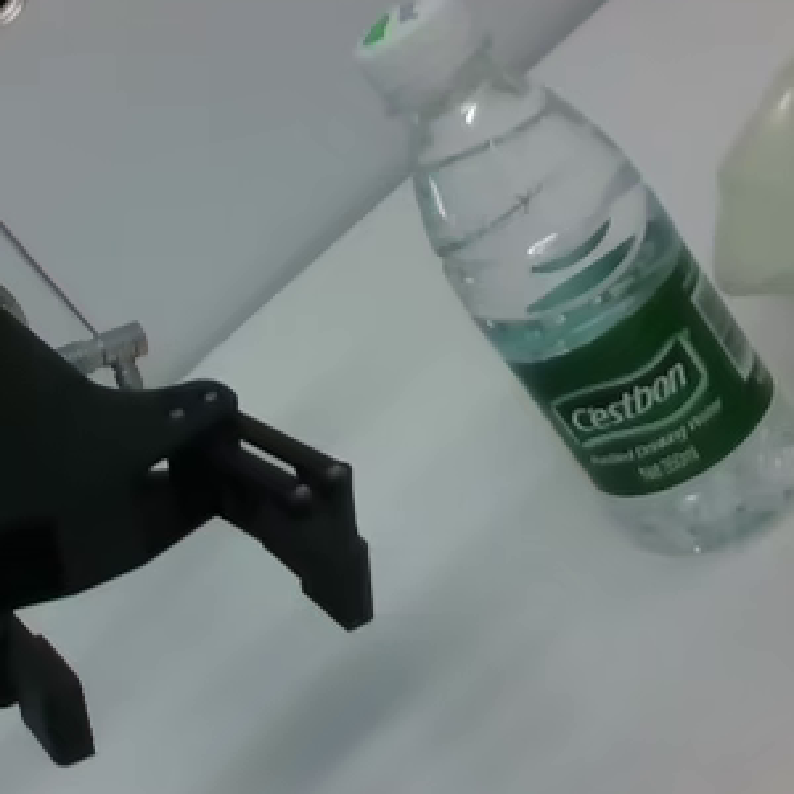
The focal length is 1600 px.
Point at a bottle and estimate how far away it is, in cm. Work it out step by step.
Pixel: (567, 263)
Edges: (393, 12), (754, 528)
Apparent span = √((754 − 393)² + (528 − 12)²) = 630 px
Physical span ≈ 17.8 cm
Depth = focal length × physical span / apparent span = 1600 × 17.8 / 630 = 45.2 cm
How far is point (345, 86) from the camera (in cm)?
90.3
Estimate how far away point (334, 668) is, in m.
0.554
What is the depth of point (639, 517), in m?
0.471
